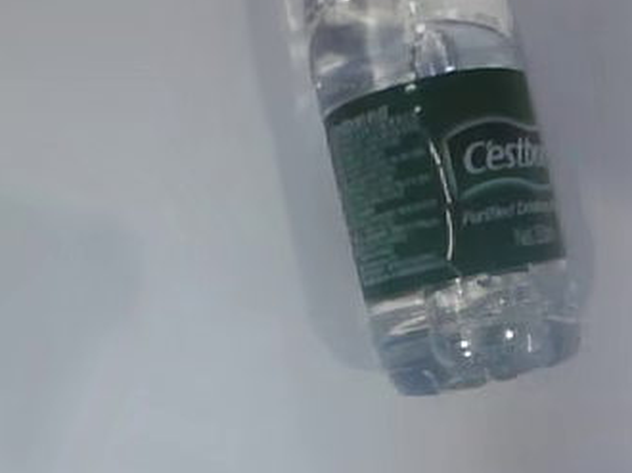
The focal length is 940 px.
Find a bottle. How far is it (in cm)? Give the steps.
Position in the image: (439, 159)
Edges: (331, 150), (530, 103)
Size in pixels = sqrt((530 - 331)^2 + (150 - 103)^2) = 204 px
Real size: about 5.6 cm
Distance from the camera = focal length * real size / size in pixels = 940 * 5.6 / 204 = 25.8 cm
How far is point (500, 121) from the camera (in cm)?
24.7
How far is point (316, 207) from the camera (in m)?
0.298
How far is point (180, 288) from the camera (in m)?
0.296
